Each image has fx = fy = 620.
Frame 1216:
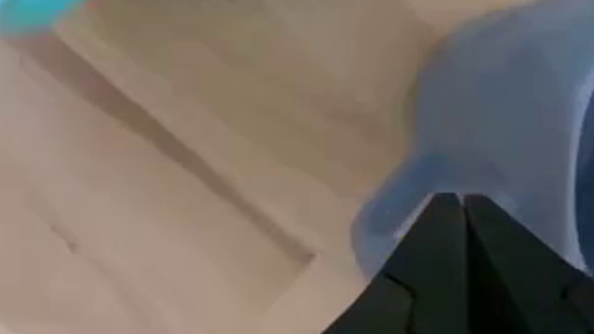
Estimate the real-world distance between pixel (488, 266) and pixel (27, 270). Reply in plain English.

About 197 mm.

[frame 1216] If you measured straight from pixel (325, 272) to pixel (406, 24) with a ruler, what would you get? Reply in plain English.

Just about 112 mm.

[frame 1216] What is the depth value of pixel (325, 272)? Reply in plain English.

Somewhere near 260 mm.

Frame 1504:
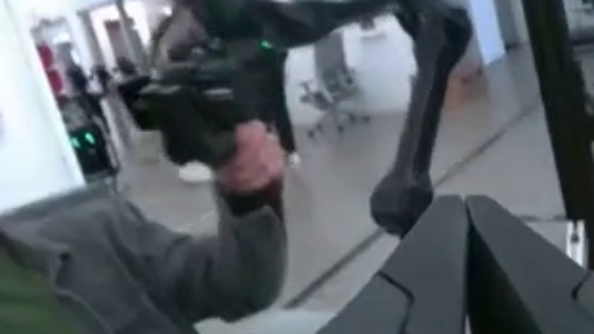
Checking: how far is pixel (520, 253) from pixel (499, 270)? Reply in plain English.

approx 5 mm

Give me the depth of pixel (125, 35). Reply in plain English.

Its depth is about 5238 mm.

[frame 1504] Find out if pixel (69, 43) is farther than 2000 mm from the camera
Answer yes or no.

yes

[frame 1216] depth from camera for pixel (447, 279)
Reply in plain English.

I'd estimate 72 mm.

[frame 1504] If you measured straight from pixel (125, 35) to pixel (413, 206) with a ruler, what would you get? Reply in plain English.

approx 4746 mm

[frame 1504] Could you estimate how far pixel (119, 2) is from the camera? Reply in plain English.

Close to 5193 mm.

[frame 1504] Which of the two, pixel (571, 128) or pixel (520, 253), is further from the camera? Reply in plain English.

Farther: pixel (571, 128)

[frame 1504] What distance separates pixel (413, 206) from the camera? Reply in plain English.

The depth is 884 mm.

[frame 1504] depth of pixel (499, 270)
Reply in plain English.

Maybe 77 mm.

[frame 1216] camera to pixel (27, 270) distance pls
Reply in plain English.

Pixel (27, 270) sits about 237 mm away.

